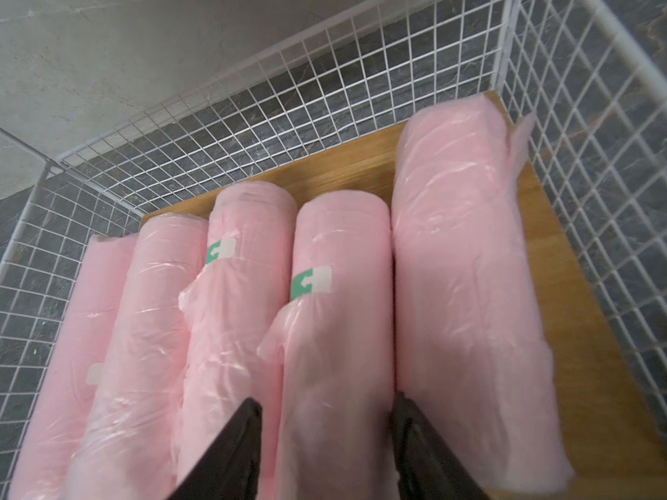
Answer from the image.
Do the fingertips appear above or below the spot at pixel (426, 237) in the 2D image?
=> Below.
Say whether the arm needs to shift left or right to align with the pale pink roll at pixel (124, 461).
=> Left.
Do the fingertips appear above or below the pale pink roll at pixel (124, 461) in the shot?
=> Above.
